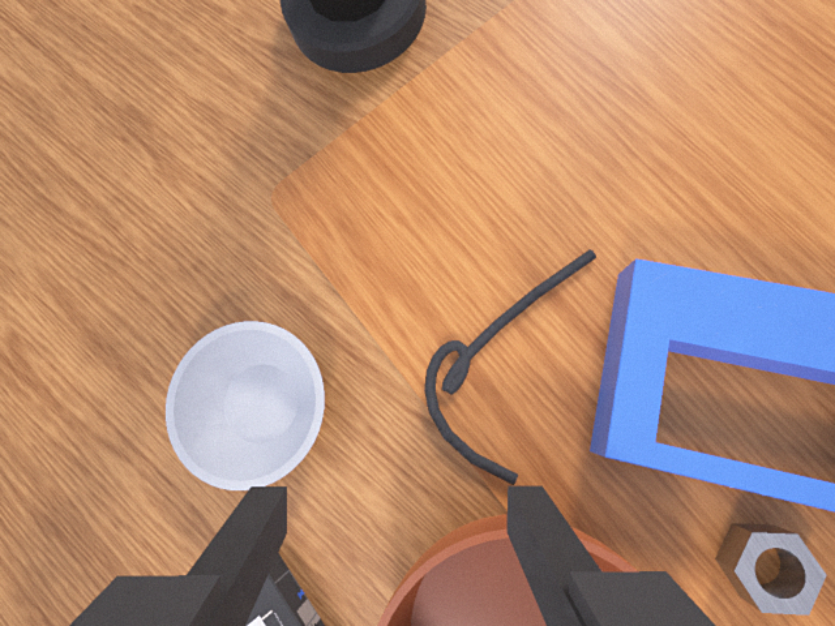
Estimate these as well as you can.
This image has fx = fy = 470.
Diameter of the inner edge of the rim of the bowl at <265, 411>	7.5 centimeters
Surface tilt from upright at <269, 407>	90°
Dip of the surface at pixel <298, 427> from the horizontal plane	46°
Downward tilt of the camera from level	77°
